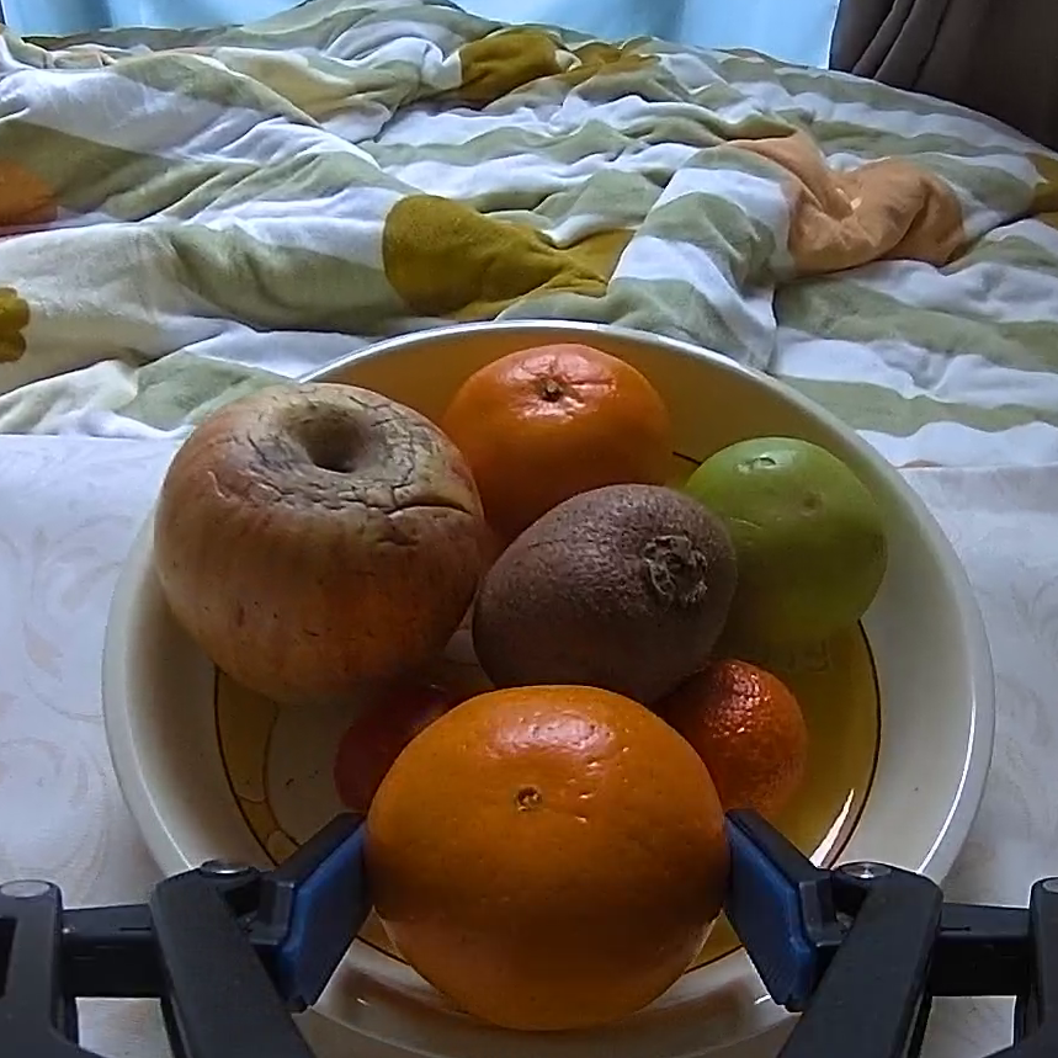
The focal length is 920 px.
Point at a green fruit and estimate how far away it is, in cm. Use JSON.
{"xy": [804, 526], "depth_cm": 19.0}
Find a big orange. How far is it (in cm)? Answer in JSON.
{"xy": [545, 849], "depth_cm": 12.2}
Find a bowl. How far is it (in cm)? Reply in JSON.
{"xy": [223, 771], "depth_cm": 18.9}
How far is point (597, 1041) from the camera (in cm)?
13.8
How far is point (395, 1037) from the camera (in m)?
0.136
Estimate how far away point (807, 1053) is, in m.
0.067
